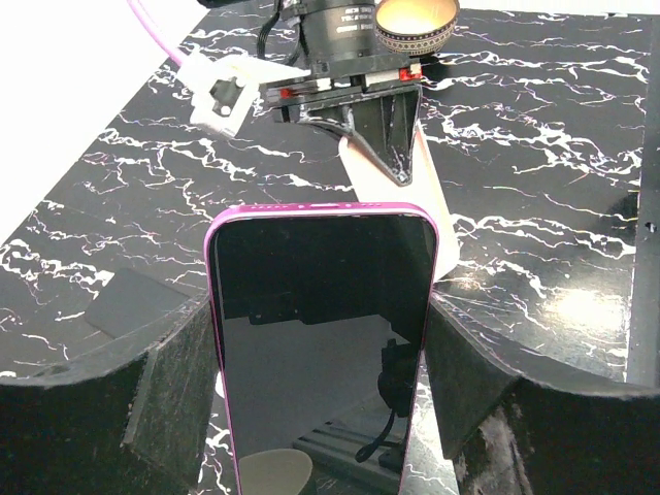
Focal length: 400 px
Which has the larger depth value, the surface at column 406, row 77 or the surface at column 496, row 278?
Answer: the surface at column 496, row 278
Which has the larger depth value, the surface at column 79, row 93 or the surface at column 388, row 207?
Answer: the surface at column 79, row 93
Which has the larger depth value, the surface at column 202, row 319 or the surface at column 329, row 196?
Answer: the surface at column 329, row 196
